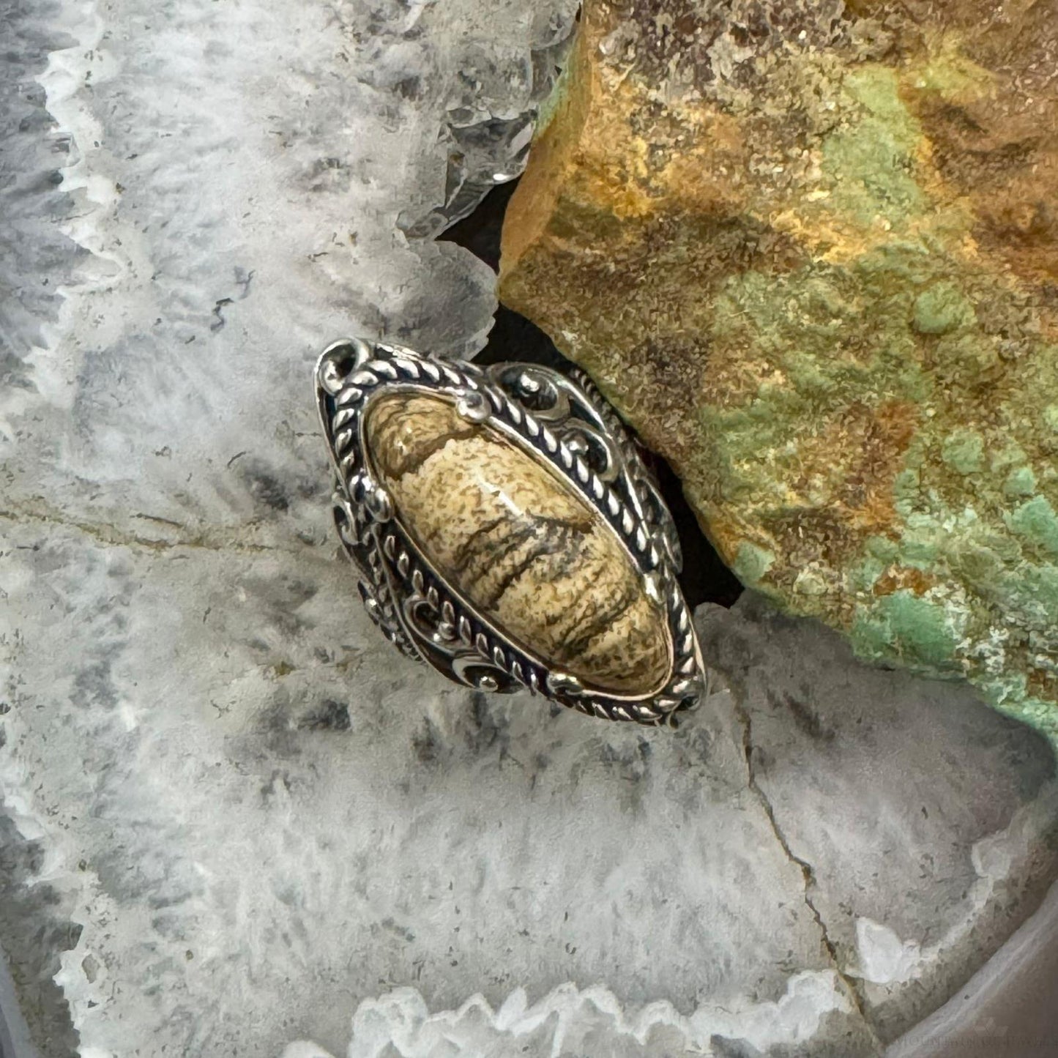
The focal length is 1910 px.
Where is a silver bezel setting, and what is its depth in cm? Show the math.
Pixel: (544, 437)
Edges: (328, 348), (690, 706)
Apparent span = √((690 - 328)² + (706 - 348)²) = 509 px
Actual span ≈ 2.8 cm
Depth = focal length · actual span / apparent span = 1910 · 2.8 / 509 = 10.5 cm
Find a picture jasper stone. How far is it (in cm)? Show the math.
Pixel: (520, 544)
Edges: (373, 402), (661, 686)
Apparent span = √((661 - 373)² + (686 - 402)²) = 404 px
Actual span ≈ 2.2 cm
Depth = focal length · actual span / apparent span = 1910 · 2.2 / 404 = 10.4 cm
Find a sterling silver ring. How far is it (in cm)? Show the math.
Pixel: (509, 529)
Edges: (325, 351), (690, 706)
Apparent span = √((690 - 325)² + (706 - 351)²) = 509 px
Actual span ≈ 2.8 cm
Depth = focal length · actual span / apparent span = 1910 · 2.8 / 509 = 10.5 cm
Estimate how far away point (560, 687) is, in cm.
10.5
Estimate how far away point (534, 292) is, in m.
0.105
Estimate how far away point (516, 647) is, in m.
0.105
